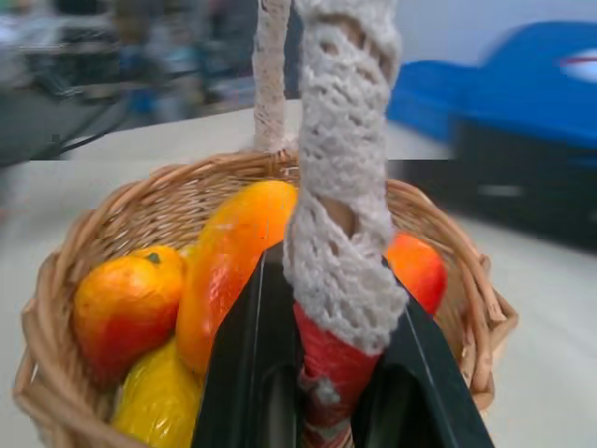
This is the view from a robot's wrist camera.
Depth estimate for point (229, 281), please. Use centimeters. I'd say 14.2 cm.
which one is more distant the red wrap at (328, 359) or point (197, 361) The more distant is point (197, 361).
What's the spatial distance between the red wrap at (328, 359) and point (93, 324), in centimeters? The distance is about 14.7 cm.
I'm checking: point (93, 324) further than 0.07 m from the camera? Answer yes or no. yes
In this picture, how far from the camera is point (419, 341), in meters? It's about 0.061 m away.
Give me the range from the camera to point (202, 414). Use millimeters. 53 mm.
